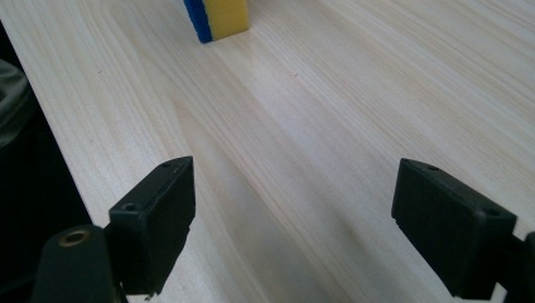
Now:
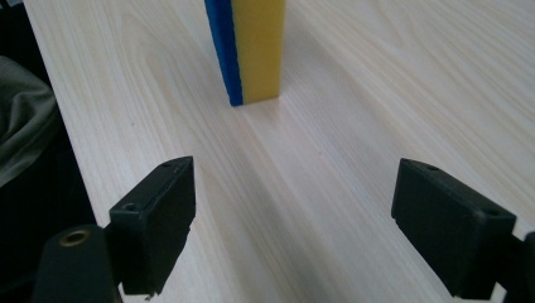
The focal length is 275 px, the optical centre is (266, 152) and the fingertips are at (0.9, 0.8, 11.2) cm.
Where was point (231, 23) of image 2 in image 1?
out of view
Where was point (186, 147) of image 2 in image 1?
[157, 86]
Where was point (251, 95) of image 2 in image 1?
[221, 31]
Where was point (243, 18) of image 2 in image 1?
out of view
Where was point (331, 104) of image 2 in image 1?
[303, 29]
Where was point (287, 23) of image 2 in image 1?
out of view
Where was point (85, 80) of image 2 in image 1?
[47, 36]
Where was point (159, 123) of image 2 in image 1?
[127, 66]
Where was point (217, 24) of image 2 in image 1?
out of view
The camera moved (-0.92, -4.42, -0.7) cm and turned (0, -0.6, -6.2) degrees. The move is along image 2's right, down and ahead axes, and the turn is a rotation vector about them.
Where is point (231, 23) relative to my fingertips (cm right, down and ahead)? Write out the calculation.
Match in image 1: out of view, so can't triangulate
Depth by eye ≈ 12.8 cm
Right of the camera = (x - centre x) · depth / focal length = (231 - 266) · 12.8 / 275 = -1.6 cm
Down from the camera = (y - centre y) · depth / focal length = (23 - 152) · 12.8 / 275 = -6.0 cm
From the fingertips = (right, down, depth) - fingertips = (-1.6, -6.0, 12.8) - (0.9, 0.8, 11.2) = (-2.5, -6.8, 1.6) cm
Between the fingers? no
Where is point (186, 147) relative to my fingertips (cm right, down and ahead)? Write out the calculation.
Match in image 1: (157, 86)
Lens distortion: small
Without the rotation = (157, 86) rotated by (0, 0.6, 6.2) degrees = (168, 75)
Shift in y = 75 - 147 = -72 px
Pixels from centre = 75 - 152 = -77 px
Depth = (focal length · move down - pixels from centre · move ahead) / shift = (275 · (-4.42) - (-77) · (-0.7)) / (-72) = (-1215.5 - 53.9) / (-72) = -1269.4 / (-72) = 17.6 cm
Right of the camera = (x - centre x) · depth / focal length = (186 - 266) · 17.6 / 275 = -5.1 cm
Down from the camera = (y - centre y) · depth / focal length = (147 - 152) · 17.6 / 275 = -0.3 cm
From the fingertips = (right, down, depth) - fingertips = (-5.1, -0.3, 17.6) - (0.9, 0.8, 11.2) = (-6.0, -1.1, 6.4) cm
Between the fingers? no
